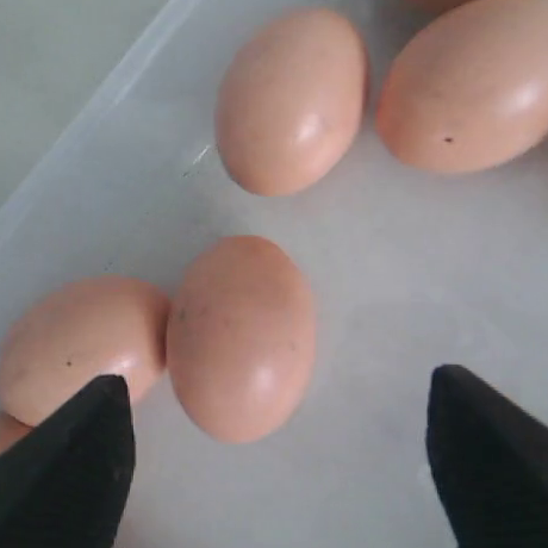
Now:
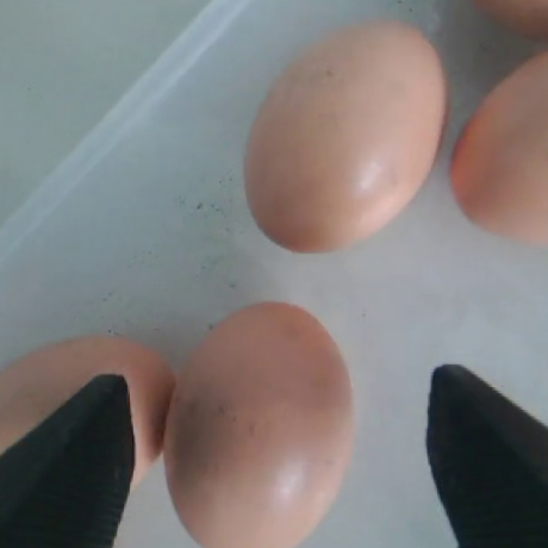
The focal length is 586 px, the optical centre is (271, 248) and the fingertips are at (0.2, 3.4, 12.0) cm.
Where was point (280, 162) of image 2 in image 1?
[239, 121]
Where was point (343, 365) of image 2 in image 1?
[303, 278]
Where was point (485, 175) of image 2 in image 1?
[397, 117]
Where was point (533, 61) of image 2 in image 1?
[424, 28]
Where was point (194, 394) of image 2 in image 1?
[185, 313]
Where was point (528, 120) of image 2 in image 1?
[422, 70]
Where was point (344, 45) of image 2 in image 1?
[281, 28]
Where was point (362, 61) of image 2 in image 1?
[295, 37]
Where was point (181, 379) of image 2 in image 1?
[176, 301]
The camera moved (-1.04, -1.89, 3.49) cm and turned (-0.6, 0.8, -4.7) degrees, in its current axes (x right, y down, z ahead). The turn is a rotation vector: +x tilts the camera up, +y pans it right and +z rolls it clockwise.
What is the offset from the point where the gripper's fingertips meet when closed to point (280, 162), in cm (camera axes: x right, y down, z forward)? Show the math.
Same point in image 1: (239, 121)
Lens distortion: small
Corrected for the turn = (239, 121) rotated by (0.6, -0.8, 4.7) degrees = (242, 112)
Parallax in y = 112 − 162 = -50 px
Pixels from centre = 112 − 248 = -136 px
Depth = (focal length × move down − pixels from centre × move ahead) / parallax = (586 × (-1.89) − (-136) × 3.49) / (-50) = (-1107.54 − (-474.64)) / (-50) = -632.9 / (-50) = 12.7 cm
Right of the camera = (x − centre x) × depth / focal length = (280 − 271) × 12.7 / 586 = 0.2 cm
Down from the camera = (y − centre y) × depth / focal length = (162 − 248) × 12.7 / 586 = -1.9 cm
From the fingertips = (right, down, depth) − fingertips = (0.2, -1.9, 12.7) − (0.2, 3.4, 12.0) = (0.0, -5.3, 0.7) cm
Would closing now pinch that exact spot? no
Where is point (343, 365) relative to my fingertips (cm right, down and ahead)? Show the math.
Same point in image 1: (303, 278)
Lens distortion: small
Corrected for the turn = (303, 278) rotated by (0.6, -0.8, 4.7) degrees = (292, 274)
Parallax in y = 274 − 365 = -91 px
Pixels from centre = 274 − 248 = 26 px
Depth = (focal length × move down − pixels from centre × move ahead) / parallax = (586 × (-1.89) − 26 × 3.49) / (-91) = (-1107.54 − 90.74) / (-91) = -1198.28 / (-91) = 13.2 cm
Right of the camera = (x − centre x) × depth / focal length = (343 − 271) × 13.2 / 586 = 1.6 cm
Down from the camera = (y − centre y) × depth / focal length = (365 − 248) × 13.2 / 586 = 2.6 cm
From the fingertips = (right, down, depth) − fingertips = (1.6, 2.6, 13.2) − (0.2, 3.4, 12.0) = (1.4, -0.8, 1.2) cm
Would closing now pinch that exact spot? maybe
